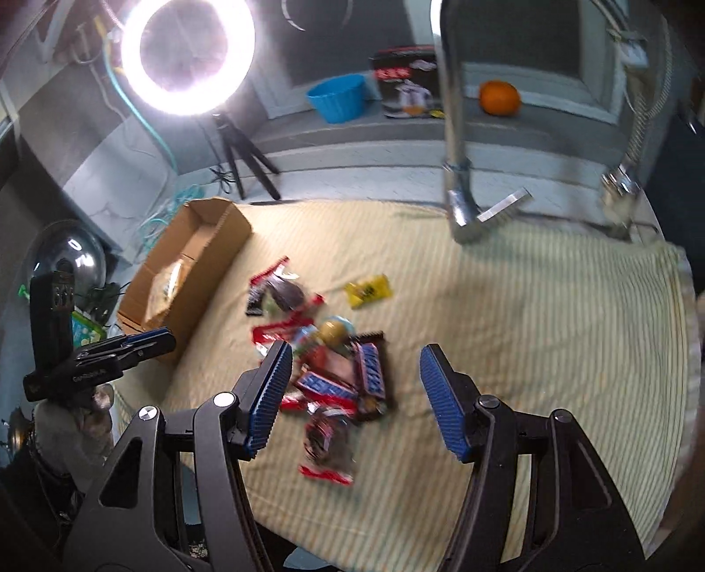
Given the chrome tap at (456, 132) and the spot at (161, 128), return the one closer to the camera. the chrome tap at (456, 132)
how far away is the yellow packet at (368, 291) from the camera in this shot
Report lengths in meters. 0.291 m
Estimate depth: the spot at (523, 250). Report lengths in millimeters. 269 mm
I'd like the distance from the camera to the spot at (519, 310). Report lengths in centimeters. 23.9 cm
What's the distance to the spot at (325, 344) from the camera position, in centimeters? 26.7 cm
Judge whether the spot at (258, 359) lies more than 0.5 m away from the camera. no
